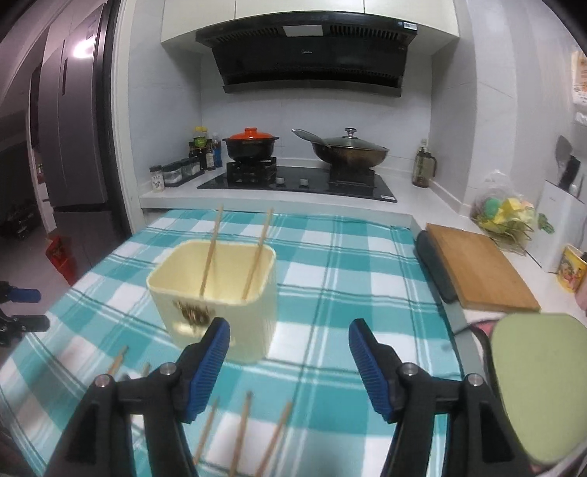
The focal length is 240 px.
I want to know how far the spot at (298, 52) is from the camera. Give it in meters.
0.826
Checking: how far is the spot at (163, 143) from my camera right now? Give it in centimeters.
92.7
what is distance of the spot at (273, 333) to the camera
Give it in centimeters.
34.4
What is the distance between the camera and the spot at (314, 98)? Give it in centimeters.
106.8
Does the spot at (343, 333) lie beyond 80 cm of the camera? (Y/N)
N
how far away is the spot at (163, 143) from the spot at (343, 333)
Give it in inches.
42.2
